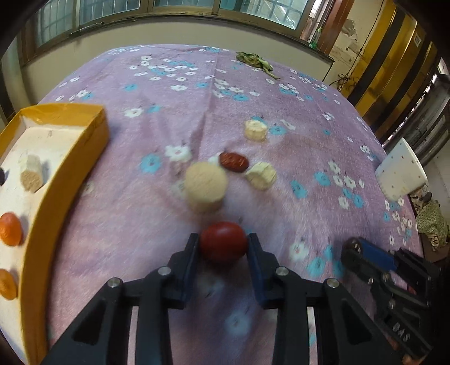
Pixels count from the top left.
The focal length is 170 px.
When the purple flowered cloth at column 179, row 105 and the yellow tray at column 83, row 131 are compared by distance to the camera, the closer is the yellow tray.
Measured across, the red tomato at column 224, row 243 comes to 31 mm.
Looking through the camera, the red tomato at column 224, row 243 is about 104 mm away.
